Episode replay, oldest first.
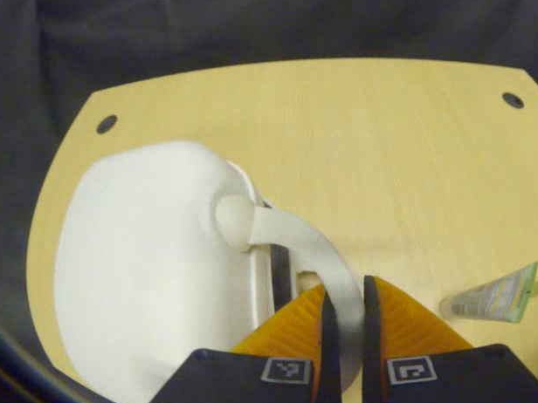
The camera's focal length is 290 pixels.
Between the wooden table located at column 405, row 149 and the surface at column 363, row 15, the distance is 45.0 centimetres.
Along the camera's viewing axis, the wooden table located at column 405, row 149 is 41.4 centimetres out.
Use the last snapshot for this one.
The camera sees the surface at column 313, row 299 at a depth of 12.9 centimetres.
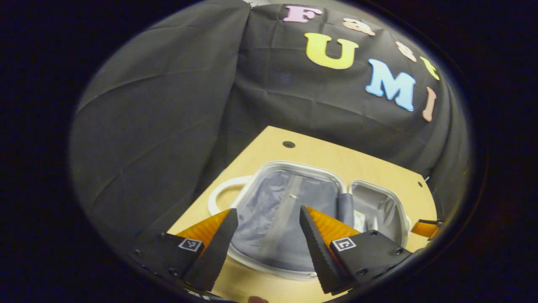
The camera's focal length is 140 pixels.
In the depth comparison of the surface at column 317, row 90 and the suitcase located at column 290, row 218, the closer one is the suitcase located at column 290, row 218.
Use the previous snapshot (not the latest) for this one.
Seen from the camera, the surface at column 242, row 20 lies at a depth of 59.4 centimetres.
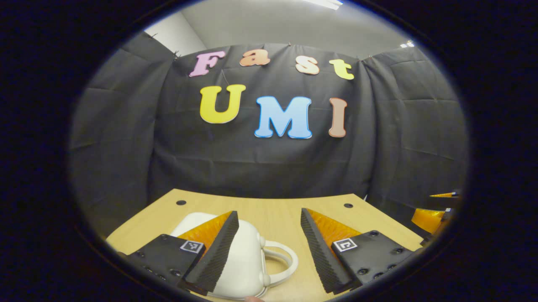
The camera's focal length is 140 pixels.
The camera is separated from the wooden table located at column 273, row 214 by 54.3 centimetres.
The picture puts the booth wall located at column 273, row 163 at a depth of 87.4 centimetres.
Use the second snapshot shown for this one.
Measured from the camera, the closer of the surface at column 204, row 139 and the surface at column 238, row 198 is the surface at column 238, row 198.
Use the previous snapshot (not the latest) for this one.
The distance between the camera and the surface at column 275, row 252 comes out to 17.6 centimetres.
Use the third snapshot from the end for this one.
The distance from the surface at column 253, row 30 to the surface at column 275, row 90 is 28.4 centimetres.
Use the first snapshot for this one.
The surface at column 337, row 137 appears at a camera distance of 45.0 centimetres.
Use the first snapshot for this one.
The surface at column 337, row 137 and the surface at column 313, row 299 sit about 38.1 centimetres from each other.
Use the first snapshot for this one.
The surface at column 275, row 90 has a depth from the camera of 53.1 centimetres.
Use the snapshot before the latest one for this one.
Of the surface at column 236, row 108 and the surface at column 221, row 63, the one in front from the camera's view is the surface at column 221, row 63.
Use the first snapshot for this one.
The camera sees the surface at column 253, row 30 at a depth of 62.2 centimetres.
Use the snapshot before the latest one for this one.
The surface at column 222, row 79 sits 77.8 centimetres from the camera.
